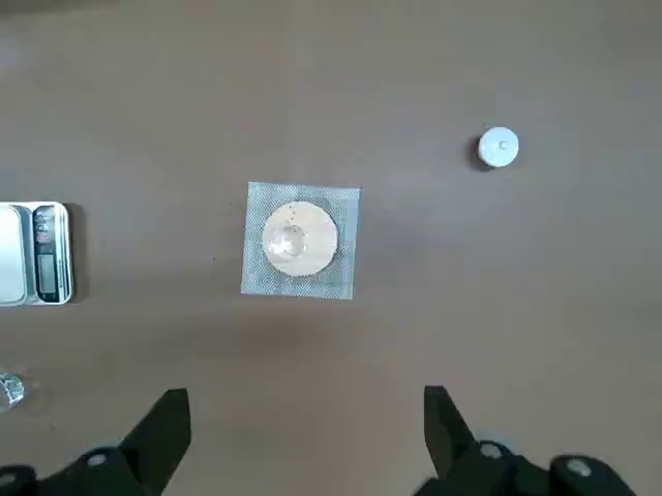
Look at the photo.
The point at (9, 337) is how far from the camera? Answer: That's 23.7 in.
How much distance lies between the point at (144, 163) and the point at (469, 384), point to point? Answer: About 22.4 in.
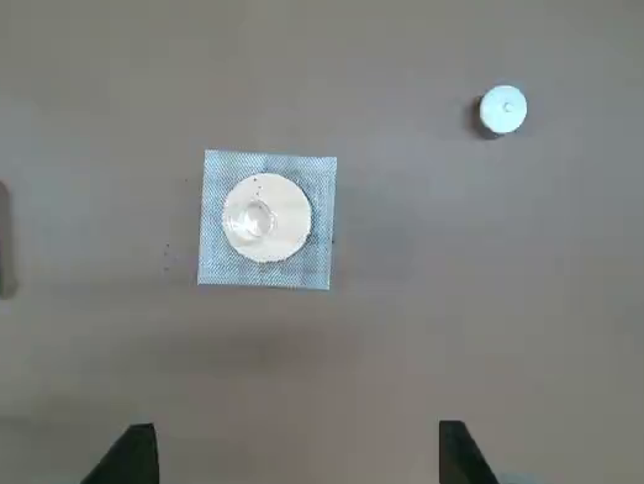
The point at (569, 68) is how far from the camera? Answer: That's 21.9 in.
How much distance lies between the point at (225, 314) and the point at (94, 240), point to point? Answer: About 7.2 in.
